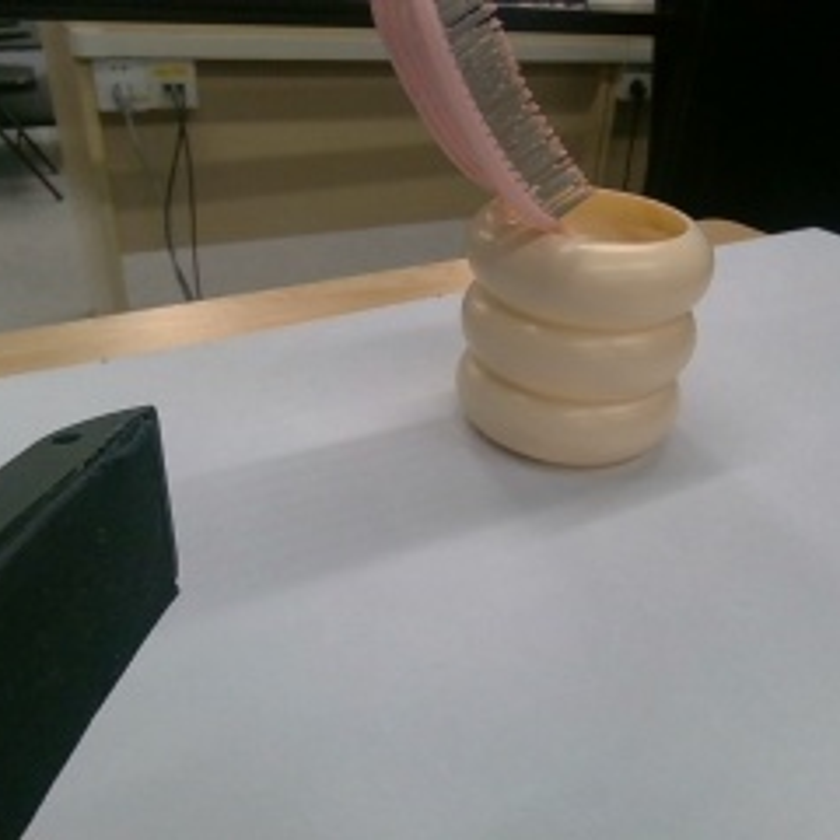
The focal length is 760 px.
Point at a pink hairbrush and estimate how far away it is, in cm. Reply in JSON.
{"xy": [446, 43], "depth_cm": 23.9}
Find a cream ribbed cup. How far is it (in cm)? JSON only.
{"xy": [586, 288], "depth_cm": 28.5}
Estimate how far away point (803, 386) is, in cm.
41.6
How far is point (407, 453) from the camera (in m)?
0.337
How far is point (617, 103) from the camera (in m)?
1.827
